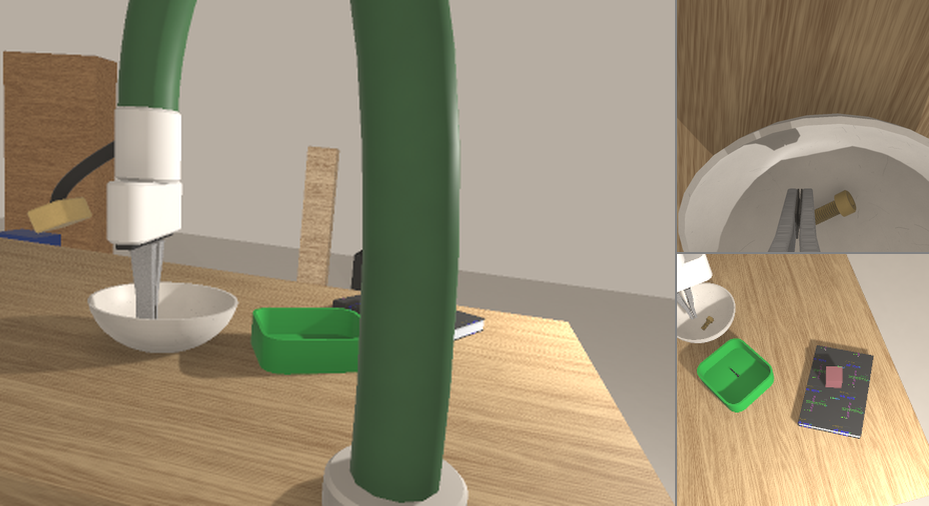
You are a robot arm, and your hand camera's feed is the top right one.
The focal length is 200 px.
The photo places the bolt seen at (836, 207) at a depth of 5.4 inches.
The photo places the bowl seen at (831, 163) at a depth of 5.3 inches.
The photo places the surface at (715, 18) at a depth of 4.2 inches.
